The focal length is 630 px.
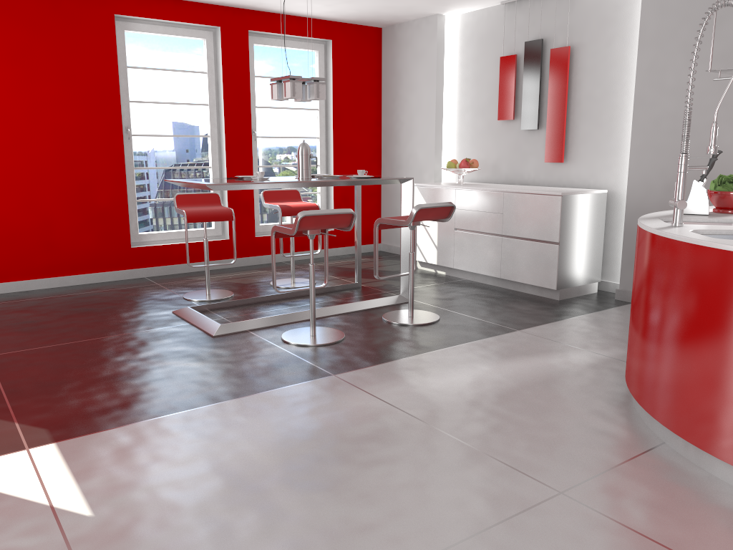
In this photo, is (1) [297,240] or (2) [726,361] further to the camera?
(1) [297,240]

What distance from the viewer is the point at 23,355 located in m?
3.81

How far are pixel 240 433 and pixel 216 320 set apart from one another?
1.95 meters

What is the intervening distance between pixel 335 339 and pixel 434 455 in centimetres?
163

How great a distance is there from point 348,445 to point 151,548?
3.01 ft

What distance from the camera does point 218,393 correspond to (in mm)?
3212

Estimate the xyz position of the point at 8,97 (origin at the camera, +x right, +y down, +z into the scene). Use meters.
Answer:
(-2.98, -1.48, 5.28)

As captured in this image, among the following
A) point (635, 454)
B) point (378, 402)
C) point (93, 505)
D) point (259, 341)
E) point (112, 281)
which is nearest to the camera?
point (93, 505)

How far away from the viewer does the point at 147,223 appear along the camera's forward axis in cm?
624

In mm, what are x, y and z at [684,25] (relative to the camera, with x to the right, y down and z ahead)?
(2285, -1792, 4560)

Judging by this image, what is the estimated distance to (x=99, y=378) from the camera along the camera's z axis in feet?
11.2

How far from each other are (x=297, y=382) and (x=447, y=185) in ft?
10.7

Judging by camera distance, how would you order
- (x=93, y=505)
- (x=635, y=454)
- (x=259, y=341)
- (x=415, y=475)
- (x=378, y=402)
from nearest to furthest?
1. (x=93, y=505)
2. (x=415, y=475)
3. (x=635, y=454)
4. (x=378, y=402)
5. (x=259, y=341)

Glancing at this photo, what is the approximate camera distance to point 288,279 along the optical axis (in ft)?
19.7

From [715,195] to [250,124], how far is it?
4.58 m

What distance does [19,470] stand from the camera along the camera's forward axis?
2435 millimetres

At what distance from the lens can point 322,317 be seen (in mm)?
4666

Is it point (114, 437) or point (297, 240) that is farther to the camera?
point (297, 240)

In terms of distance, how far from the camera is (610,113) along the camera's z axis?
534 centimetres

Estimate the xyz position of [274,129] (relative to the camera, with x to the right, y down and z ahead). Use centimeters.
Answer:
(-100, -158, 688)

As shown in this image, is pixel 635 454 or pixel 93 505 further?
pixel 635 454

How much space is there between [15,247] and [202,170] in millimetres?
1880

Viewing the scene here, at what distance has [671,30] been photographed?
15.2 feet
